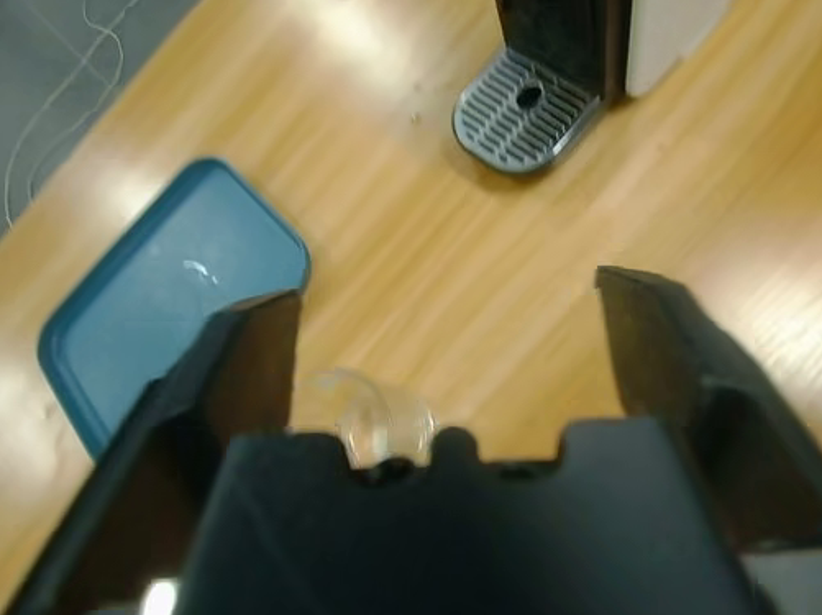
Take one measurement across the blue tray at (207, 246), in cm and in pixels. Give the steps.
True size ≈ 24.4 cm
Edges: (51, 386), (269, 207)
Apparent size = √((269 − 51)² + (386 − 207)²) = 282 px
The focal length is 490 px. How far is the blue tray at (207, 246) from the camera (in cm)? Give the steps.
Depth = focal length × true size ÷ apparent size = 490 × 24.4 ÷ 282 = 42.4 cm
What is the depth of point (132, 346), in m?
0.405
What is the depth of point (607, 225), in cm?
31.8
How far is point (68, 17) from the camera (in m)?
1.802
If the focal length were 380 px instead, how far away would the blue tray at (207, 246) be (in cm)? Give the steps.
Depth = focal length × true size ÷ apparent size = 380 × 24.4 ÷ 282 = 32.9 cm
